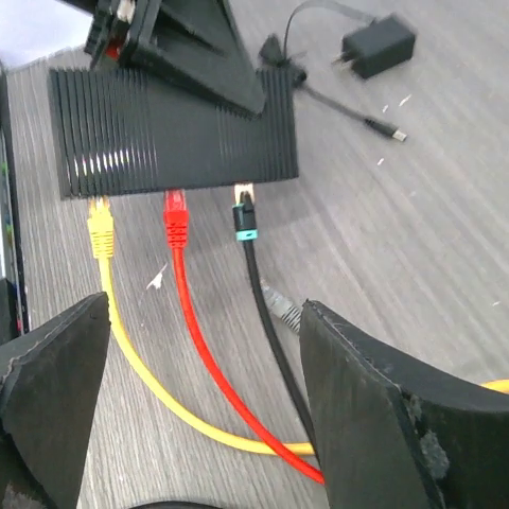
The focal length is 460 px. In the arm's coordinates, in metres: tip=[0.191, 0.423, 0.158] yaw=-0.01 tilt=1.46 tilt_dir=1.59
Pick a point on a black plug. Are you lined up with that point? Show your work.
Black plug: pixel (379, 47)
Going straight down, the gripper lands at: (249, 412)
Gap right in the picture ~ 0.120 m
Gap up in the picture ~ 0.277 m
Picture right, in the arm's axes = (cos(yaw), sin(yaw)) = (cos(-0.01), sin(-0.01)) = (1.000, -0.010)
Picture up, in the arm's axes = (-sin(yaw), cos(yaw)) = (0.010, 1.000)
Move = gap right * picture right + gap up * picture up = 0.120 * (1.000, -0.010) + 0.277 * (0.010, 1.000) = (0.123, 0.276) m
Goal = tip + move = (0.191, 0.423) + (0.123, 0.276) = (0.314, 0.699) m
Distance to move = sqrt(0.123**2 + 0.276**2) = 0.302 m
Lined up (within 0.02 m)? 0.302 >= 0.02, so no
